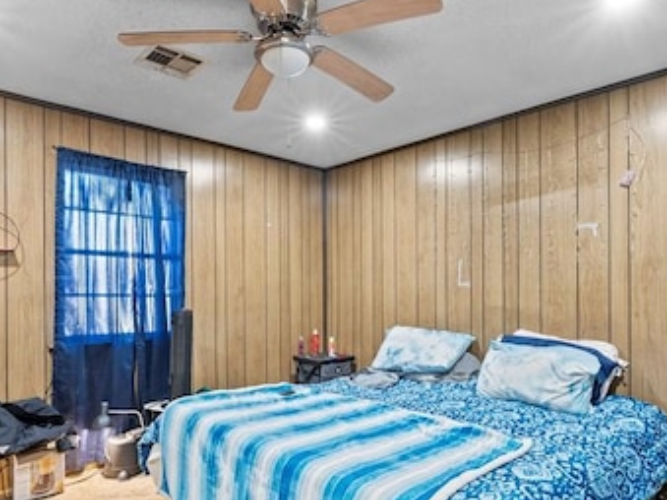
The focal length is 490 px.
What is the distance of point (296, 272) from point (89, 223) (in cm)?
191

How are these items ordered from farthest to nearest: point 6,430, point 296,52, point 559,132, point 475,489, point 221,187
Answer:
point 221,187
point 559,132
point 6,430
point 296,52
point 475,489

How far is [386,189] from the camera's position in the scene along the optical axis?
4.51 metres

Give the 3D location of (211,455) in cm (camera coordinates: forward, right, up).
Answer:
(220, -57, -97)

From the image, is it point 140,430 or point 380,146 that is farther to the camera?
point 380,146

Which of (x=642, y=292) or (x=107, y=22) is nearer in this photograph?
(x=107, y=22)

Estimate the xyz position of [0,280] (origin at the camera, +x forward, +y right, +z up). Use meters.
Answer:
(3.16, -2.16, -0.21)

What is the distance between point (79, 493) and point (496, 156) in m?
3.66

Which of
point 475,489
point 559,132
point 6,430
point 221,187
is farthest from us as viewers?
point 221,187

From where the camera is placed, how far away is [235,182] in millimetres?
4377

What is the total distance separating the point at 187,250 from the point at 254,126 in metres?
1.12

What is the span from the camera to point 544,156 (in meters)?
3.47

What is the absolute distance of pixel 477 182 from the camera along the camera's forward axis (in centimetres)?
384

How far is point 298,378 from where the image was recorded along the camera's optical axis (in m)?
4.26

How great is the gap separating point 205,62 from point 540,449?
8.45 ft

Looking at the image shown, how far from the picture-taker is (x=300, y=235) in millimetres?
4838

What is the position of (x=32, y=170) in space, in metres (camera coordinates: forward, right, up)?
(3.34, -2.02, 0.51)

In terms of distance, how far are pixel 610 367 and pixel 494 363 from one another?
638mm

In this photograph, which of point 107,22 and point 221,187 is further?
point 221,187

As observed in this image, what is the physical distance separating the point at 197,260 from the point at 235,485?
2.35 metres

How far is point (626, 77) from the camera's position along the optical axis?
3068 millimetres

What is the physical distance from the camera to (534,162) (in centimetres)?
351

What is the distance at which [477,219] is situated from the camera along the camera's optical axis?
381 cm
